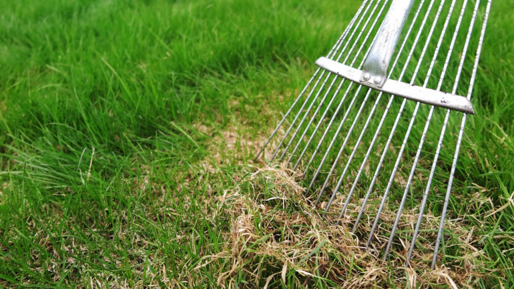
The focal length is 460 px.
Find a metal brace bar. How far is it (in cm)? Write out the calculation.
Position in the image: (402, 88)
Edge pixels: (317, 63), (473, 109)
Size in pixels = √((473 − 317)² + (109 − 63)²) = 163 px
Physical size ≈ 19.0 cm
Distance from the camera = focal length × physical size / size in pixels = 460 × 19.0 / 163 = 53.6 cm
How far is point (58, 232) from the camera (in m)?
0.565
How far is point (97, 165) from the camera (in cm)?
68.9
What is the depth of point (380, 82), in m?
0.554
